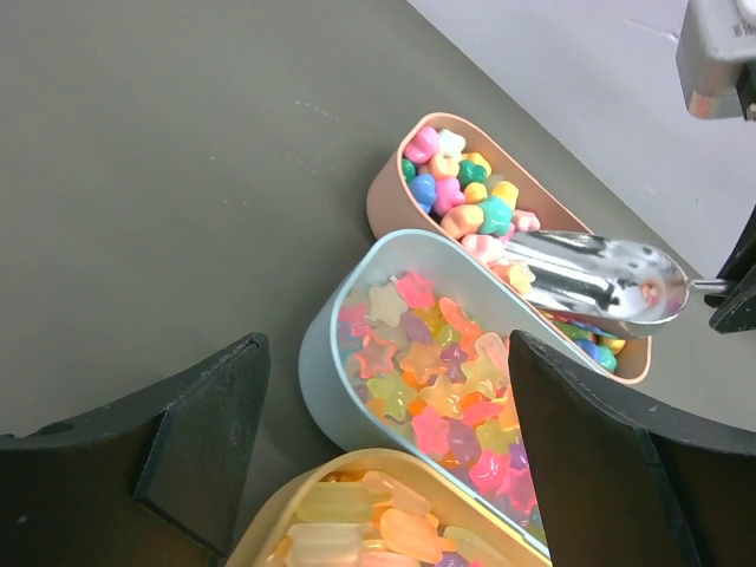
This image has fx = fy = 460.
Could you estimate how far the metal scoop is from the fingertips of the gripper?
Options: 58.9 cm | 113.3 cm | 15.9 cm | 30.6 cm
15.9 cm
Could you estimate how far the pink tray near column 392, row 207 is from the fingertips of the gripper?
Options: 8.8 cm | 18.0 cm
8.8 cm
